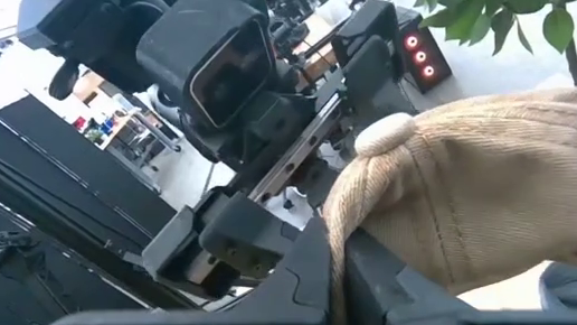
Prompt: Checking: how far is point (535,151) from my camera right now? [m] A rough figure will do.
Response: 0.10 meters

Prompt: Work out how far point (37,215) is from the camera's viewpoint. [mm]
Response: 539 millimeters

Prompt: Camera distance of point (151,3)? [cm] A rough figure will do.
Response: 21 centimeters

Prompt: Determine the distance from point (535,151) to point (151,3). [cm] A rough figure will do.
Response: 20 centimeters

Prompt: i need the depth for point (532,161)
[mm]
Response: 103 millimeters

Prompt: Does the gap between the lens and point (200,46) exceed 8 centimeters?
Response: yes

